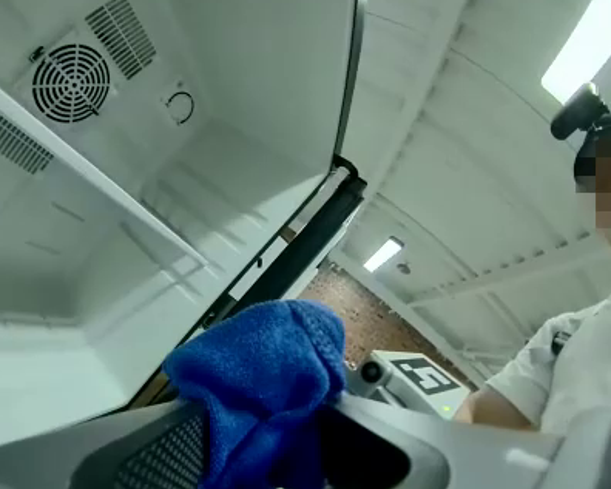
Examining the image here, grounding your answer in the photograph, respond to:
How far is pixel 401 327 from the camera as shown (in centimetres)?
388.3

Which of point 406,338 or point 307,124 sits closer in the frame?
point 307,124

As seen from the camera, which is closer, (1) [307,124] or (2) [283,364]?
(2) [283,364]

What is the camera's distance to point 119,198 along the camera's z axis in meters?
0.115

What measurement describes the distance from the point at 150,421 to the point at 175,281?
232 mm

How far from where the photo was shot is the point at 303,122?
0.263 metres

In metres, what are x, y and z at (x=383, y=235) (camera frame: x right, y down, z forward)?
(1.128, -0.147, 3.429)

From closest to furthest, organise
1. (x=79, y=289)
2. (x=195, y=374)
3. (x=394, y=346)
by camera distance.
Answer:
(x=195, y=374)
(x=79, y=289)
(x=394, y=346)

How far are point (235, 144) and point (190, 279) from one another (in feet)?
0.673

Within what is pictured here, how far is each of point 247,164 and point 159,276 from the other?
191 millimetres

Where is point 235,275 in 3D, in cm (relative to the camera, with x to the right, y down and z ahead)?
(-8.1, 3.5, 26.2)

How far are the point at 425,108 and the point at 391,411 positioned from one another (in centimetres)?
224.0

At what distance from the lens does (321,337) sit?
0.091 m

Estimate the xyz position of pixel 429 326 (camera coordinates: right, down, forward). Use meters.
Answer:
(2.283, 1.387, 3.936)

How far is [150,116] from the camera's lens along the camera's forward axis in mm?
249

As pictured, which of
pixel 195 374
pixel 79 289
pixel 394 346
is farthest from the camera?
pixel 394 346

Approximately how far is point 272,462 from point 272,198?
0.885 feet

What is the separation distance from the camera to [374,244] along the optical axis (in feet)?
12.346

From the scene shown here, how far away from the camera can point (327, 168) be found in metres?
0.313

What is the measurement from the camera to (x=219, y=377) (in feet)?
0.248

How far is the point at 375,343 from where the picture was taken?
12.339ft

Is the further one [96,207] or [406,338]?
[406,338]

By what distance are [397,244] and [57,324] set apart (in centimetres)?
286.8
